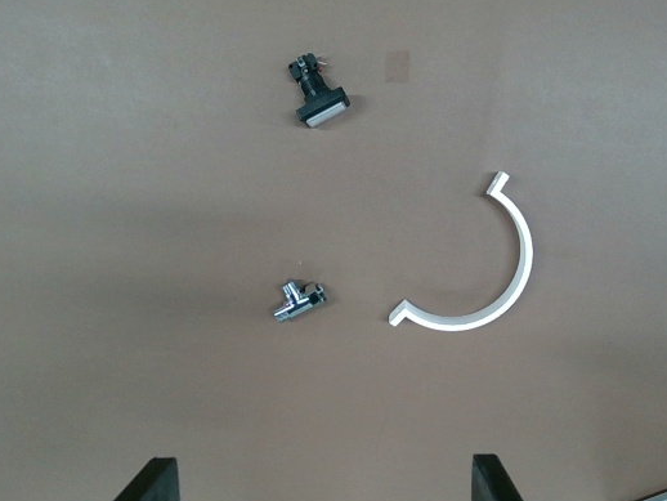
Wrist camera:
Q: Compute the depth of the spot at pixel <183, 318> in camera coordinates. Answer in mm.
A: 574 millimetres
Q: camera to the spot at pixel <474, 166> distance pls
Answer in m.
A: 0.508 metres
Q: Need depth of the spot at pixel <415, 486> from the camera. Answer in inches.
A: 23.0 inches
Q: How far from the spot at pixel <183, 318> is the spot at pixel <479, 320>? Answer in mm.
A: 331 millimetres
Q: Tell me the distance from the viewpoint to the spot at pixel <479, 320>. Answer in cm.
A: 52.3 centimetres
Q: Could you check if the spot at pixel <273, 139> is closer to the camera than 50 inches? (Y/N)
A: Y
